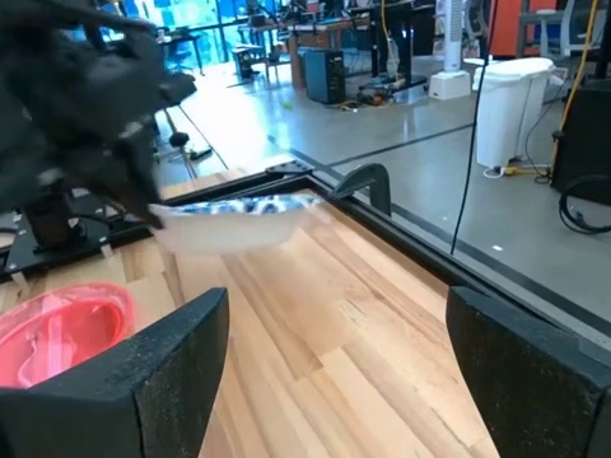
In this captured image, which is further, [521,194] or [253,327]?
[521,194]

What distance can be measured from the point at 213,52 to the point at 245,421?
5124 mm

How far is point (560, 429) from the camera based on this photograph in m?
0.067

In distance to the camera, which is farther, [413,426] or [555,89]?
[555,89]

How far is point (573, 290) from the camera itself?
1585mm

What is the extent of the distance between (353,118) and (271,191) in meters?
3.580

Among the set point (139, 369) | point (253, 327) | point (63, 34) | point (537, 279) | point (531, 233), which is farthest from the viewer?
point (531, 233)

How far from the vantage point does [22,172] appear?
0.860 feet

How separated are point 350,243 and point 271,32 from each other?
5.108 metres

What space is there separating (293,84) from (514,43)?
8.366 feet

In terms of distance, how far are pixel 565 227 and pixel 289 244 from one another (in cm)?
193.3

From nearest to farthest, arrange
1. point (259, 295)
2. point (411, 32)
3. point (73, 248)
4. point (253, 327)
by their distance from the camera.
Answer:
point (253, 327) < point (259, 295) < point (73, 248) < point (411, 32)

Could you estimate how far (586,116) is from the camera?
6.422ft

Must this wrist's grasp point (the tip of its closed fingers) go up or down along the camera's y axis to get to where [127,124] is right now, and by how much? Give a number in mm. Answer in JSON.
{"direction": "up", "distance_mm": 90}

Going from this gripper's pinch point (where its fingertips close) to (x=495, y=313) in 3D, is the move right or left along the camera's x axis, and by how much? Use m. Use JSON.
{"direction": "right", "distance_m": 0.031}

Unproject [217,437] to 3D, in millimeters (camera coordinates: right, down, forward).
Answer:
(-64, 150, 294)

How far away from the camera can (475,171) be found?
2667 mm

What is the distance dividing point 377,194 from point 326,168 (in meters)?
2.409

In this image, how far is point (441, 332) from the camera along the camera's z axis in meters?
0.359

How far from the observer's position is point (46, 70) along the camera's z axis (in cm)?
26.0

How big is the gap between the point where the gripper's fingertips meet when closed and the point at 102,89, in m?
0.222

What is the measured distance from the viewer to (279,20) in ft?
15.670

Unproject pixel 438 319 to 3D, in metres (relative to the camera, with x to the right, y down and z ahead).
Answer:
(0.120, 0.082, 0.372)

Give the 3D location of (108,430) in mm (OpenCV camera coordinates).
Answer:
(-25, 25, 51)

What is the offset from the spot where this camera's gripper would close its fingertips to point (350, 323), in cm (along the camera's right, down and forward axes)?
(3.2, 6.8, 27.2)

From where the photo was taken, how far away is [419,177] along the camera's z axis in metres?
2.684

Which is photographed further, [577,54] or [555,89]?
[577,54]
